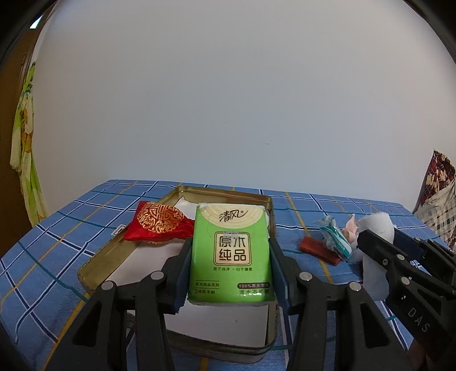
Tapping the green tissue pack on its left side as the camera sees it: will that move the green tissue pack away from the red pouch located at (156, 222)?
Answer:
Yes
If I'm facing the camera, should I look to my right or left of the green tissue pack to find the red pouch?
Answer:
Right
